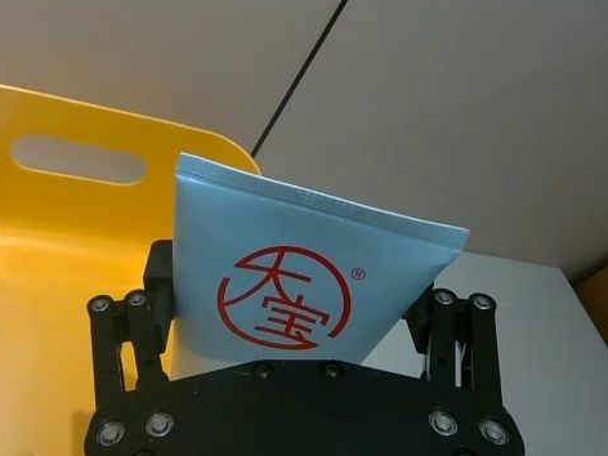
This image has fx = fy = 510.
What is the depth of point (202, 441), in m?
0.105
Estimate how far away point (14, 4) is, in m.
0.288
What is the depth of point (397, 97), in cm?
37.0
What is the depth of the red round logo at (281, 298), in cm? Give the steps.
True size ≈ 3.8 cm
Endpoints: (217, 298), (349, 298)
Size in the image = 349 - 217 = 132 px
Distance = focal length * true size / size in the image = 510 * 3.8 / 132 = 14.7 cm
